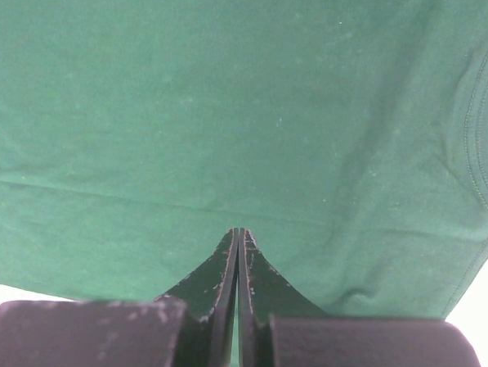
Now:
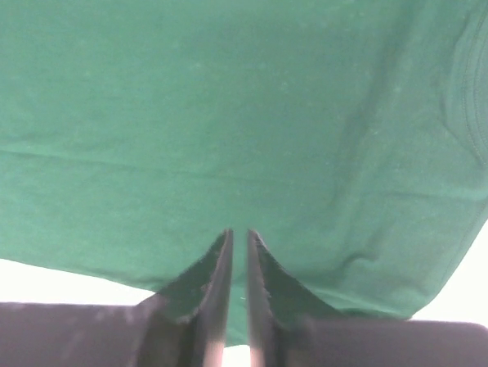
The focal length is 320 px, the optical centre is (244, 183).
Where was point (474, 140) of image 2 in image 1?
[475, 181]
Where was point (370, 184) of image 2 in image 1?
[369, 222]
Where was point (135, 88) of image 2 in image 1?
[127, 122]
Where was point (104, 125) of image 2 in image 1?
[97, 158]
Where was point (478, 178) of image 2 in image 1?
[479, 219]
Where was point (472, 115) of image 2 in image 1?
[473, 155]
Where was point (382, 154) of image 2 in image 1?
[381, 193]
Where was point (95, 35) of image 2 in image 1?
[83, 68]
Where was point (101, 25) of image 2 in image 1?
[90, 58]
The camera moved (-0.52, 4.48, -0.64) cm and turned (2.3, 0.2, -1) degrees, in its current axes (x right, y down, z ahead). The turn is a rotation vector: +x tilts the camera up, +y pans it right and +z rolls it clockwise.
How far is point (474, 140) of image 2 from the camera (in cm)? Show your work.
Match in image 1: (475, 181)
Lens distortion: small
With the camera's turn undone = (475, 181) rotated by (-2.3, -0.2, 1) degrees = (473, 198)
Shift in y = 198 − 140 = 58 px
Pixels from centre = 198 − 183 = 15 px
Depth = (focal length × move down − pixels from centre × move ahead) ÷ shift = (320 × 4.48 − 15 × (-0.64)) ÷ 58 = (1433.6 − (-9.6)) ÷ 58 = 1443.2 ÷ 58 = 24.9 cm
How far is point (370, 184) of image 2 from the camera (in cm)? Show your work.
Match in image 1: (369, 222)
Lens distortion: small
With the camera's turn undone = (369, 222) rotated by (-2.3, -0.2, 1) degrees = (368, 237)
Shift in y = 237 − 184 = 53 px
Pixels from centre = 237 − 183 = 54 px
Depth = (focal length × move down − pixels from centre × move ahead) ÷ shift = (320 × 4.48 − 54 × (-0.64)) ÷ 53 = (1433.6 − (-34.56)) ÷ 53 = 1468.16 ÷ 53 = 27.7 cm
